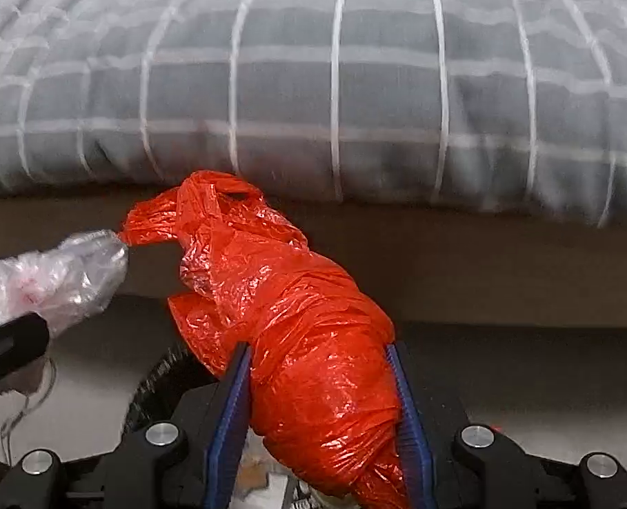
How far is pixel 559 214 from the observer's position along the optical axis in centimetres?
19.2

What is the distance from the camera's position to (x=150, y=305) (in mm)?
699

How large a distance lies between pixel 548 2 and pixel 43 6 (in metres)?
0.382

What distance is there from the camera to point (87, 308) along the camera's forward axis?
6.87 inches

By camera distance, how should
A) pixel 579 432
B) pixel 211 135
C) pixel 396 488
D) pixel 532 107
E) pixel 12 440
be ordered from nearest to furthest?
pixel 396 488 < pixel 532 107 < pixel 211 135 < pixel 579 432 < pixel 12 440

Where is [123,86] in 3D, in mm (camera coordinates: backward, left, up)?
(-199, 102, 89)

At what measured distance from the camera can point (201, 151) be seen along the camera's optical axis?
20.2 centimetres

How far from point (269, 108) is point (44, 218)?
0.252 metres

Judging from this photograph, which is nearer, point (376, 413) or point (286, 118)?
point (376, 413)

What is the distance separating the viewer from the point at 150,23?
206mm

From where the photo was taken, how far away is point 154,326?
0.680 metres

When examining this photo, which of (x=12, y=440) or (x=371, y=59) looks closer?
(x=371, y=59)

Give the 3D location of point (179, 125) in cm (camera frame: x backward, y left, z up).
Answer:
(-19.8, 6.7, 6.4)

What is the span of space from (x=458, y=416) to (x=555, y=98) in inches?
6.40

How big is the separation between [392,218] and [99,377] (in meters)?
0.613

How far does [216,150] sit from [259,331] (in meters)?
0.115

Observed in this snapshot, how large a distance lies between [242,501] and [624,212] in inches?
19.62

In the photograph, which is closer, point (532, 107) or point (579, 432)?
point (532, 107)

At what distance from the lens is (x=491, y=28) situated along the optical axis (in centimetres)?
17.9

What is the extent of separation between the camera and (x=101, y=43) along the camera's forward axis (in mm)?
209

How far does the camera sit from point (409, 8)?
0.603 feet

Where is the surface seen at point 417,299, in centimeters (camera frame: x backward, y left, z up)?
(-35.0, -8.8, -3.8)

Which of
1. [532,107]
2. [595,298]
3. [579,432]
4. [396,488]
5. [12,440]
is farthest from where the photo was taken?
[12,440]
